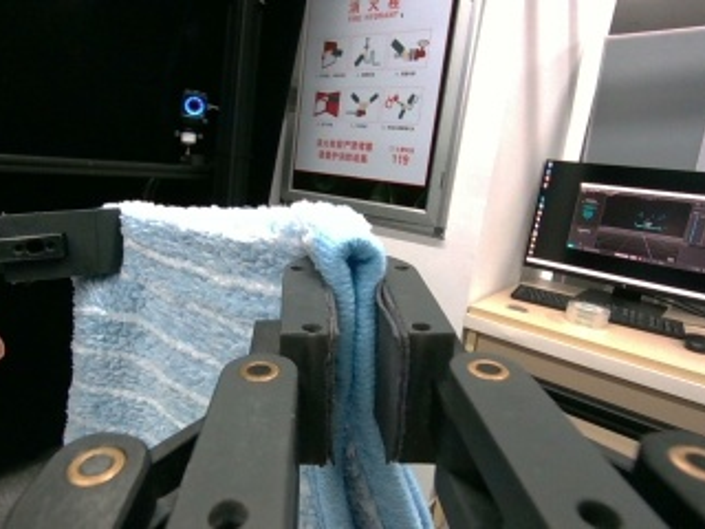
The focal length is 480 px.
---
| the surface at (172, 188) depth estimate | 1.43 m |
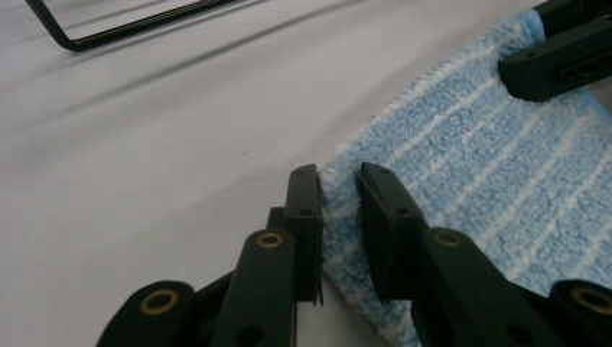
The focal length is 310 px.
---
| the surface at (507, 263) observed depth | 0.09 m |
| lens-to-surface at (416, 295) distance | 0.07 m |
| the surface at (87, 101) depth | 0.12 m |
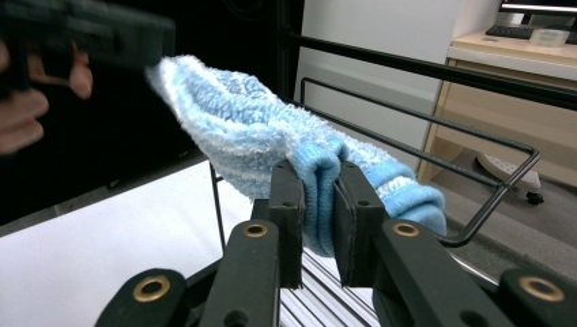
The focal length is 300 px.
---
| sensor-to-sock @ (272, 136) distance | 0.12 m |
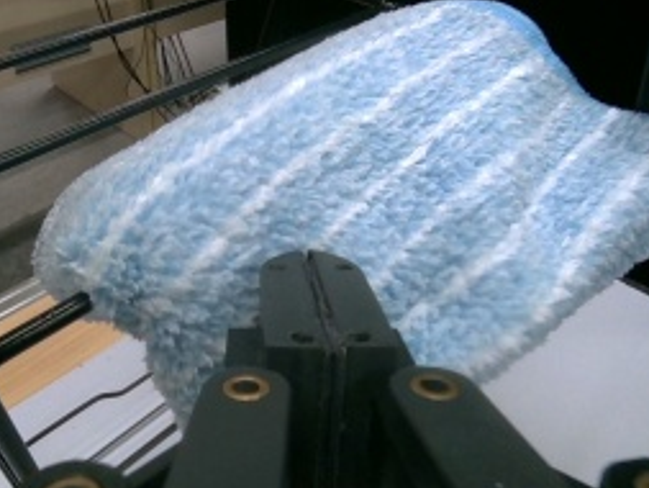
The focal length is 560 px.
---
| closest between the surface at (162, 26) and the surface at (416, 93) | the surface at (416, 93) |
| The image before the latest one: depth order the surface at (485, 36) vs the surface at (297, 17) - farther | the surface at (297, 17) |
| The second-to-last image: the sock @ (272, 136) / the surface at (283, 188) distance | 0.04 m |
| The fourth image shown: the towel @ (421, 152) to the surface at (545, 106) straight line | 0.04 m |
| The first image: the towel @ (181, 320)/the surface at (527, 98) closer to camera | the towel @ (181, 320) |
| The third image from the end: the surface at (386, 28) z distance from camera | 0.16 m |
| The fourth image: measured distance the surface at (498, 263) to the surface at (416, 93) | 0.05 m |
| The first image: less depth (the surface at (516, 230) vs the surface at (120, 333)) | the surface at (120, 333) |
